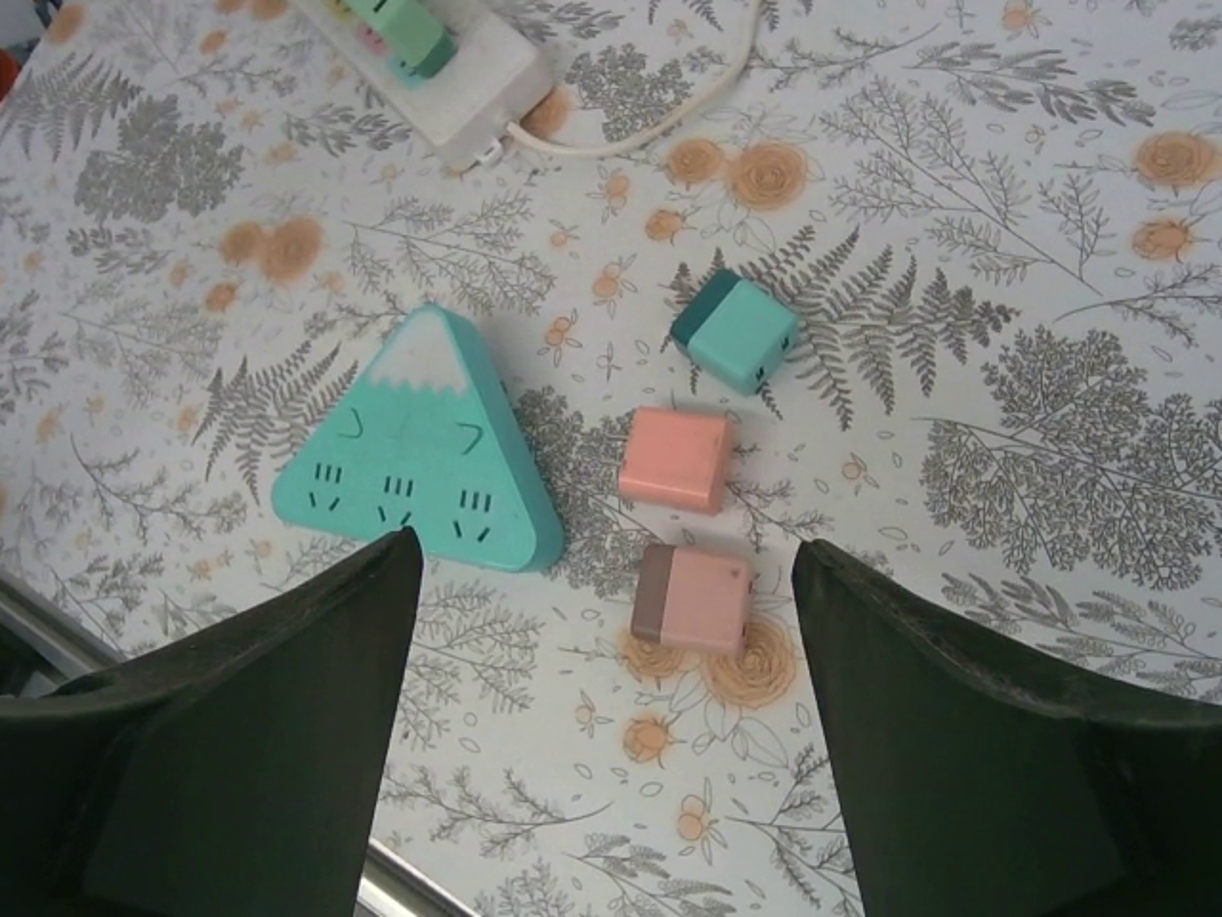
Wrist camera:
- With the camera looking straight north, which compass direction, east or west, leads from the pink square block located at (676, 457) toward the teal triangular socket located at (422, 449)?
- West.
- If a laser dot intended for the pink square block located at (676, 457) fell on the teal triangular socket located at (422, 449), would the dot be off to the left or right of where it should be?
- Left.
